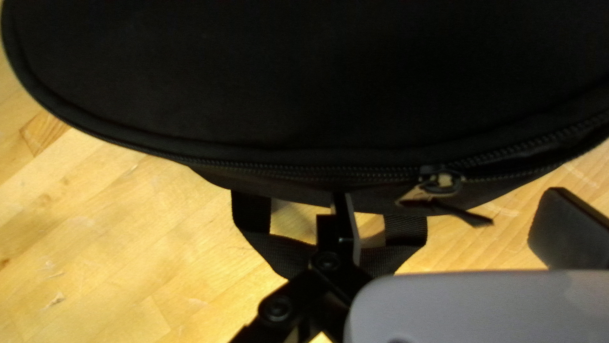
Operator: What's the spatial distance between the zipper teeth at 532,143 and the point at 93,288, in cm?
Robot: 27.5 cm.
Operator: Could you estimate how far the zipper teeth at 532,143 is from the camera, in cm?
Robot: 10.0 cm.
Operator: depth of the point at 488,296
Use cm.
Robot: 7.4 cm.
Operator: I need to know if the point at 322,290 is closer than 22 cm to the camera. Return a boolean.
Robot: True
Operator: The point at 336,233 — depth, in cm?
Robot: 12.2 cm.
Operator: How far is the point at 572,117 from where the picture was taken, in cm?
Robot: 9.7 cm.
